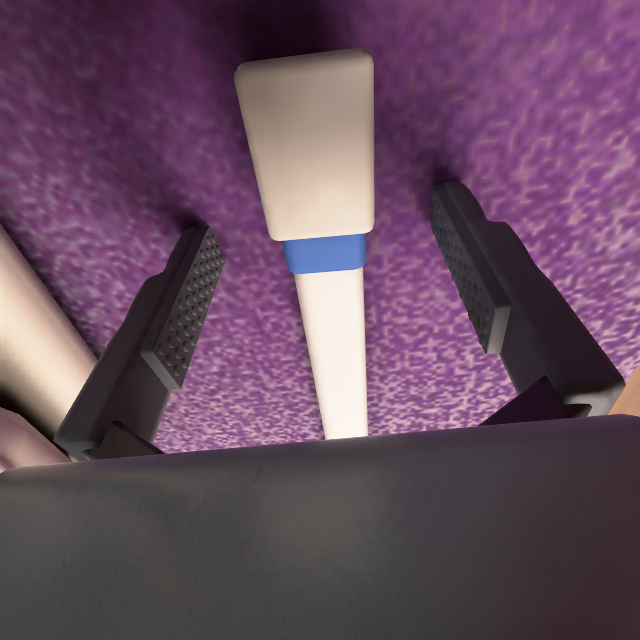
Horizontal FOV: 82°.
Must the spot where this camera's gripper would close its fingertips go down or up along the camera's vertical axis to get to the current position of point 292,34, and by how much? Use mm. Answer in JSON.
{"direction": "up", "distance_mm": 38}

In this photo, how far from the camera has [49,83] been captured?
10.0 cm

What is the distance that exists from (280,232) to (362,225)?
2.4 centimetres

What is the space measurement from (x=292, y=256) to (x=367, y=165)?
0.040m

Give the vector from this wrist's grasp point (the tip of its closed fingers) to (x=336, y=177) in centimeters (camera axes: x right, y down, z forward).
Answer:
(0.4, -0.3, -3.4)

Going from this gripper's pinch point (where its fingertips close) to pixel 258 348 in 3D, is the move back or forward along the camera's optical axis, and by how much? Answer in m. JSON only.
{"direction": "forward", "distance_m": 0.044}

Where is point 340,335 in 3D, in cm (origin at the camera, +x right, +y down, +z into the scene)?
(0.9, 0.7, 15.3)

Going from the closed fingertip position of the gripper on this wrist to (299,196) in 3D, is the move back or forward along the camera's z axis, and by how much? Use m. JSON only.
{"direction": "back", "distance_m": 0.030}

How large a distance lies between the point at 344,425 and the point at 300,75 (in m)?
0.167

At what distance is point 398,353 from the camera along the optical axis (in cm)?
17.6

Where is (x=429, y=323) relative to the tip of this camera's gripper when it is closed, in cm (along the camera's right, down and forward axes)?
(4.8, 3.6, 3.1)

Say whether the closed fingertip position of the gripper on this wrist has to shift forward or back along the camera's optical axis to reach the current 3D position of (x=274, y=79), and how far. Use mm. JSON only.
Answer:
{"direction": "back", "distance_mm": 49}

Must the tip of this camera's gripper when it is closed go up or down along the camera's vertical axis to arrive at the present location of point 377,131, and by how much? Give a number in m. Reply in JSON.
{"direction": "up", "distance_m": 0.021}

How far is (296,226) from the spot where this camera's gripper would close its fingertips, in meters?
0.026

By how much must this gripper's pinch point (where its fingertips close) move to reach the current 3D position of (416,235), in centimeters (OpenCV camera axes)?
(3.5, 0.4, 0.1)

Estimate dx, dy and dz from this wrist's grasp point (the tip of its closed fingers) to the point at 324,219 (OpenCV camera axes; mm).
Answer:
(1, 6, -26)

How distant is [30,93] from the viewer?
10.2 centimetres

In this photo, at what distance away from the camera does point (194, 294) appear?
4.31 inches

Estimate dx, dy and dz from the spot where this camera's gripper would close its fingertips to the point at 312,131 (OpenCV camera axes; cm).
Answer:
(-0.2, -1.1, -4.2)

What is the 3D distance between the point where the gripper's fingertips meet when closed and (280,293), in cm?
3.5
